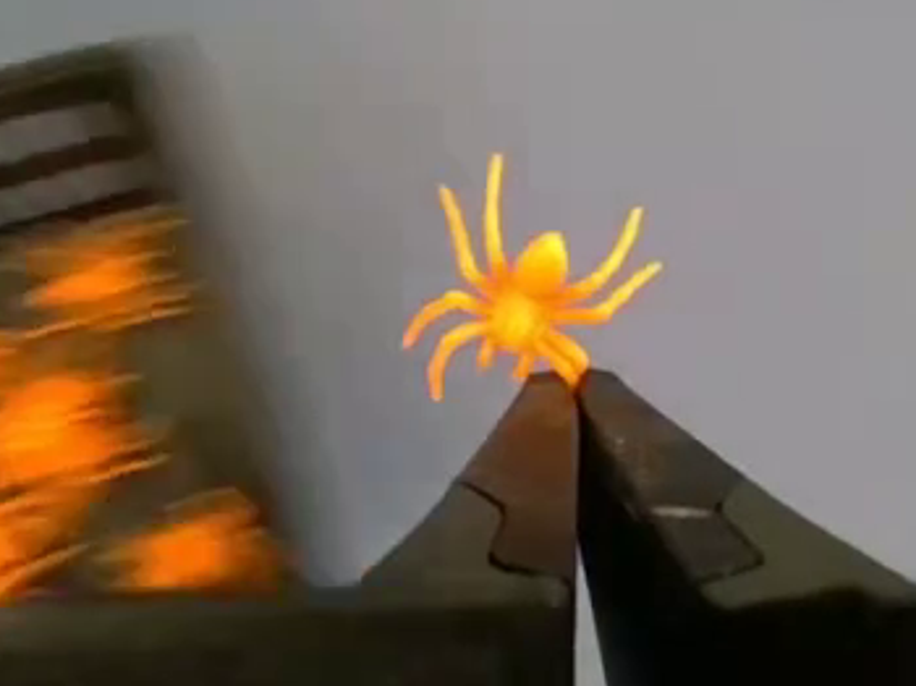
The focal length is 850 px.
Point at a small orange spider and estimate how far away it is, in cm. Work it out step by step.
Position in the image: (105, 291)
Edges: (26, 297), (158, 264)
Apparent span = √((158 - 26)² + (297 - 264)²) = 136 px
Physical span ≈ 2.8 cm
Depth = focal length · physical span / apparent span = 850 · 2.8 / 136 = 17.5 cm
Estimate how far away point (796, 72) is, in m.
0.22
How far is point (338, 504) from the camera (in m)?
0.19
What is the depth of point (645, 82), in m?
0.21
